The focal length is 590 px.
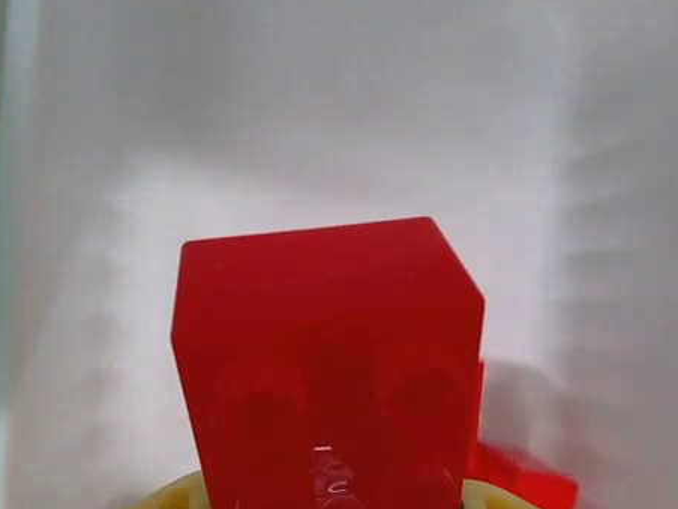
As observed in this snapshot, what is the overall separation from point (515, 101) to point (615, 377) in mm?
93

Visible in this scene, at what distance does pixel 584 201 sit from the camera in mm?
190

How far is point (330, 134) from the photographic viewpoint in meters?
0.18

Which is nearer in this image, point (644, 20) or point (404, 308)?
point (404, 308)

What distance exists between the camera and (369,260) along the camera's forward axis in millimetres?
66

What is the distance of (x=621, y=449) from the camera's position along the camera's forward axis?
0.539 feet

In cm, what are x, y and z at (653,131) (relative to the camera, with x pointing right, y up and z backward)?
(8.8, 3.4, -16.8)

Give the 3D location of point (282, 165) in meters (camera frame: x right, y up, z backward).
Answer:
(-0.017, 0.027, -0.182)

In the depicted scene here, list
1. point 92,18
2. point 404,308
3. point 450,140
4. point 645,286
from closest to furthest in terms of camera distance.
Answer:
point 404,308
point 92,18
point 645,286
point 450,140

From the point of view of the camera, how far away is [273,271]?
0.214 ft

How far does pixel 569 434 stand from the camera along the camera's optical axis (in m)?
0.19

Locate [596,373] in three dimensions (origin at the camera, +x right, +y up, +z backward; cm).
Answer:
(7.9, -3.7, -17.9)

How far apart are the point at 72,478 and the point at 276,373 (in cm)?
12.4

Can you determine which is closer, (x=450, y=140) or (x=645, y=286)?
(x=645, y=286)

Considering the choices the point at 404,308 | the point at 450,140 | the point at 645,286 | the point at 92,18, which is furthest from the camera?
the point at 450,140

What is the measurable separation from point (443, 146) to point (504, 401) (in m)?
0.09

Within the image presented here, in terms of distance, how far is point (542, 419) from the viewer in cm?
19.2

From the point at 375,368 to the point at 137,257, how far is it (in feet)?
0.41

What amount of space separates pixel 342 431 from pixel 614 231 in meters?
0.15

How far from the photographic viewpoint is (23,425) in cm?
14.2

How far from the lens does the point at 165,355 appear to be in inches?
6.76

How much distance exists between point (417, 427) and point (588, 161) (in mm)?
153

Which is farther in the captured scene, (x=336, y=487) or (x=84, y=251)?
(x=84, y=251)
